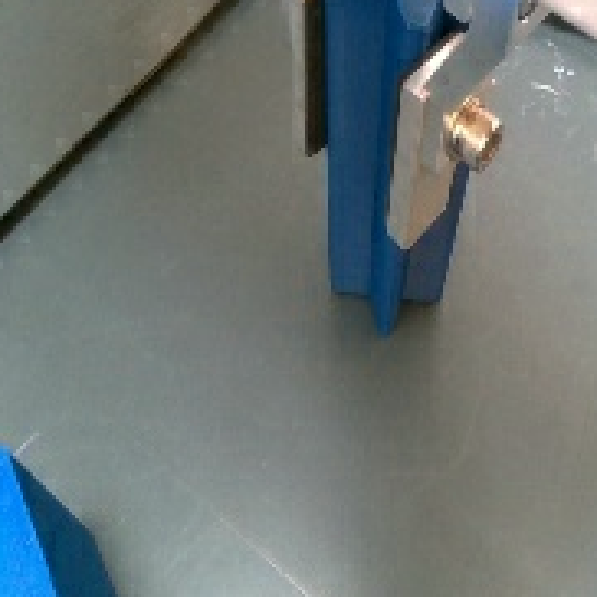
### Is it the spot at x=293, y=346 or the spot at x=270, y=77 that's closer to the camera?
the spot at x=293, y=346

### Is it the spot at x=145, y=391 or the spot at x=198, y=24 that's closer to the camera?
the spot at x=145, y=391

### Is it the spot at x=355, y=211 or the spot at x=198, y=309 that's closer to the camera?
the spot at x=355, y=211

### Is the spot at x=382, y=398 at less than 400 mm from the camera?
yes

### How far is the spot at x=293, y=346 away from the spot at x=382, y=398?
36 mm

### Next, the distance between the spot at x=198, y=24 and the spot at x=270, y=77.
54 mm

